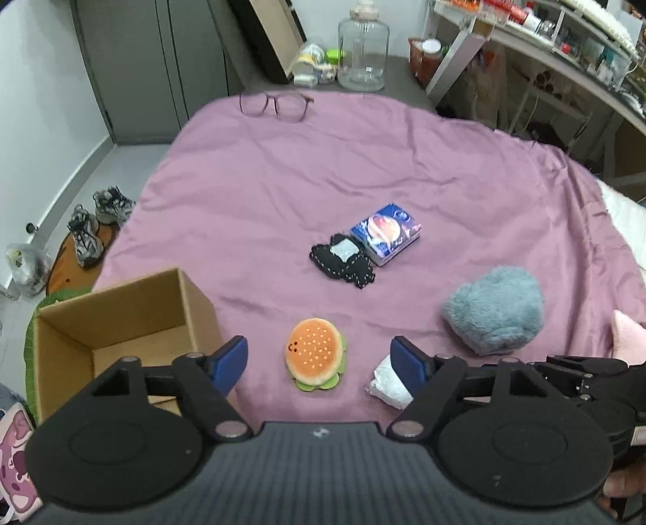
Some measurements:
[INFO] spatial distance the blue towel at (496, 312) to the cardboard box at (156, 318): 0.301m
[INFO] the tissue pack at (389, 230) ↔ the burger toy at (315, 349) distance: 0.162m
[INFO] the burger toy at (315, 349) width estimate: 0.051m
